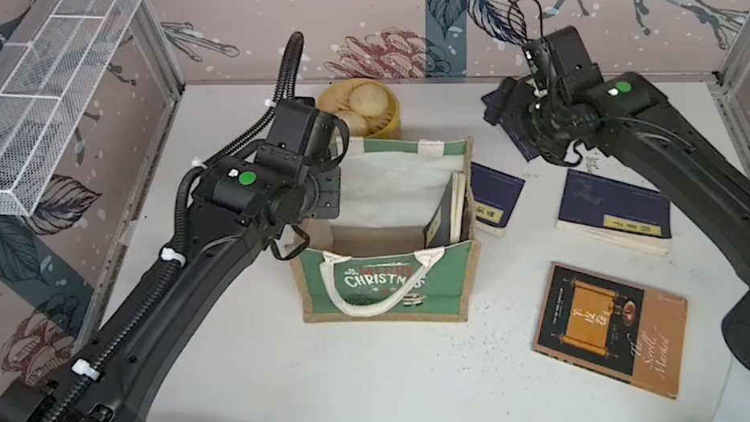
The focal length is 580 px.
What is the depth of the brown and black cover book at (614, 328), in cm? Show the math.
Edges: (601, 375), (627, 280)
Actual size: about 15.3 cm
Size in pixels = sqrt((627 - 601)^2 + (375 - 280)^2) = 98 px
Depth = focal length * actual size / size in pixels = 580 * 15.3 / 98 = 90.6 cm
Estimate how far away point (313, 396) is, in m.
0.864
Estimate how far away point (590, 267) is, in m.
0.959
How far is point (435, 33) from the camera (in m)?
1.201
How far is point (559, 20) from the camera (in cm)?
117.4
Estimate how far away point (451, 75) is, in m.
1.269
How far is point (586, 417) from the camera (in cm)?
81.7
